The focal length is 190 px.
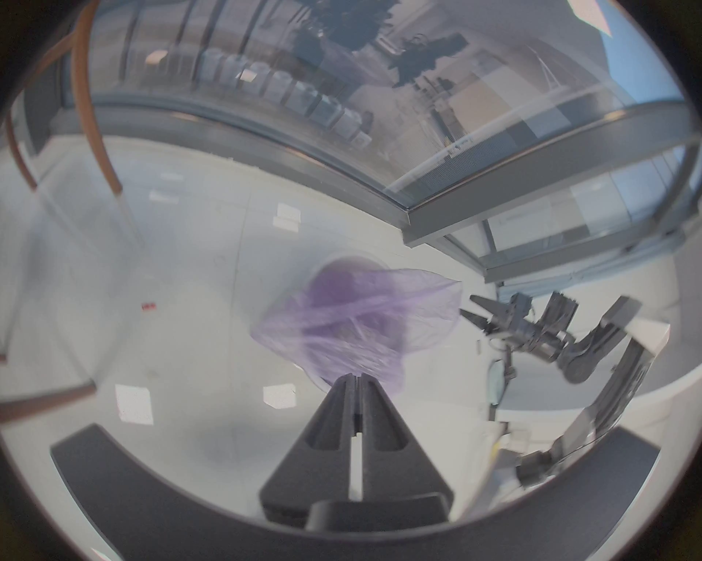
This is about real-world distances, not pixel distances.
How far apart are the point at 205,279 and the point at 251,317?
0.419 feet

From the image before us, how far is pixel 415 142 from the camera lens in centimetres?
48.9

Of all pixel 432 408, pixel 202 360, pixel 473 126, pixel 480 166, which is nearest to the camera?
pixel 202 360

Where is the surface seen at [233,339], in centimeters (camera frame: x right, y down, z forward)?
(-24.9, 12.4, 34.9)

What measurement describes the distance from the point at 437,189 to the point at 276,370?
824 mm

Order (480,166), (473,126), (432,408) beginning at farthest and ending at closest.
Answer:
1. (432,408)
2. (480,166)
3. (473,126)

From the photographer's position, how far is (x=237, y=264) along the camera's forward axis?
0.386 meters

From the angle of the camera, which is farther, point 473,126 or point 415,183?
point 415,183

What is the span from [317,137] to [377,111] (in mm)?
187

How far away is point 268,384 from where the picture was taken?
1.221 ft

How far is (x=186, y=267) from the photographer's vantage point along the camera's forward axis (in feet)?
1.030

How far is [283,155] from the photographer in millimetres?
461

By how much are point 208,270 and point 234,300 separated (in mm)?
85

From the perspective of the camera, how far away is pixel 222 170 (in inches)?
15.43

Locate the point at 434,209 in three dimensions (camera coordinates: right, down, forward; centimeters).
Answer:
(34.0, -29.5, 71.0)

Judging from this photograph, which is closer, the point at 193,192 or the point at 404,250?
the point at 193,192

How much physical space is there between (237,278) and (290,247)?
0.159 m

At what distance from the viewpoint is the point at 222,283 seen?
0.357m

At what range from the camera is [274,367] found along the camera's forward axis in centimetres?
39.2

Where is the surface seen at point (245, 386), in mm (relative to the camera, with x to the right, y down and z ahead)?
(-226, 225, 341)

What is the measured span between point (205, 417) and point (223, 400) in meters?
0.056

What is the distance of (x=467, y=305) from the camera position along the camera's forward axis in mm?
1196
